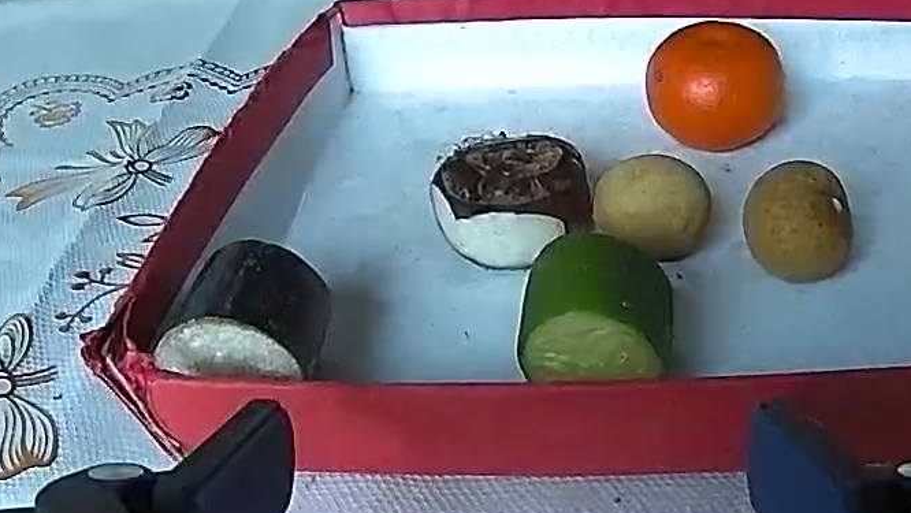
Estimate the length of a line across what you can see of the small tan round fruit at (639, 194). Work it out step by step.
Real span ≈ 3.1 cm
Opposite edges: (601, 176), (708, 229)
Span in pixels = √((708 - 601)² + (229 - 176)²) = 119 px
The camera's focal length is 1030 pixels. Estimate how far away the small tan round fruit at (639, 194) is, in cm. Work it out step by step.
Distance from the camera = focal length · real span / span in pixels = 1030 · 3.1 / 119 = 26.8 cm
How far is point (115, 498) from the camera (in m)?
0.092
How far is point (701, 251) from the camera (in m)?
0.270
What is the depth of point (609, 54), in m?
0.355
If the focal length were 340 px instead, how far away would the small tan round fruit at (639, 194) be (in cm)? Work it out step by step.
Distance from the camera = focal length · real span / span in pixels = 340 · 3.1 / 119 = 8.9 cm
